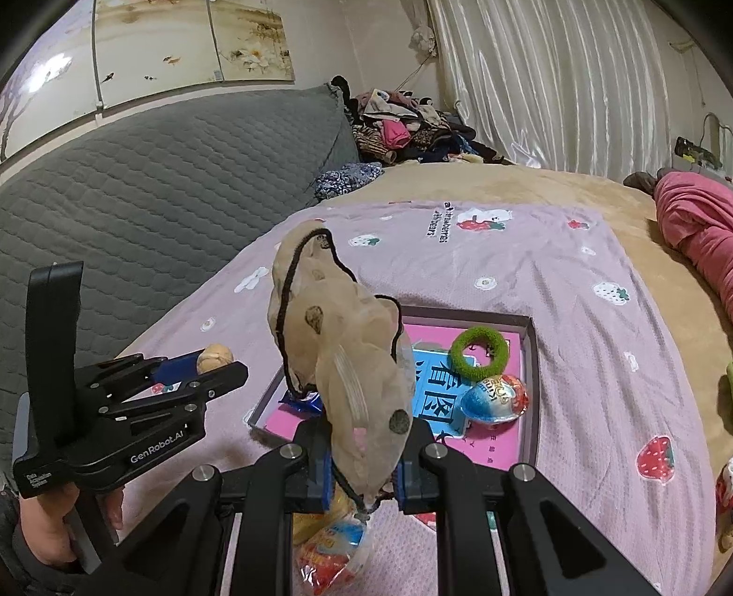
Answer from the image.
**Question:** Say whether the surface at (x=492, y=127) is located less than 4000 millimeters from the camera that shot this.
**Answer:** yep

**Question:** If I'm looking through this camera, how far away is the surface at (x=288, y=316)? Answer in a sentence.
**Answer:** The surface at (x=288, y=316) lies at roughly 96 millimeters from the camera.

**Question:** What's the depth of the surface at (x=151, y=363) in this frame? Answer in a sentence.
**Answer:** From where the picture was taken, the surface at (x=151, y=363) is about 167 millimeters away.

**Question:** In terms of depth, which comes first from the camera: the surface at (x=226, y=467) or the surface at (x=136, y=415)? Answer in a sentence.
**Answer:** In the comparison between the surface at (x=226, y=467) and the surface at (x=136, y=415), the closer to the camera is the surface at (x=136, y=415).

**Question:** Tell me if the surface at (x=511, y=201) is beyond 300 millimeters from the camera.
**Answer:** yep

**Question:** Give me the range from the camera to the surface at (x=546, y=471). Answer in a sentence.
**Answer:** The camera is separated from the surface at (x=546, y=471) by 196 millimeters.

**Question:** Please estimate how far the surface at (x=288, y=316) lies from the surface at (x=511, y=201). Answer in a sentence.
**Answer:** The real-world distance between the surface at (x=288, y=316) and the surface at (x=511, y=201) is approximately 887 millimeters.

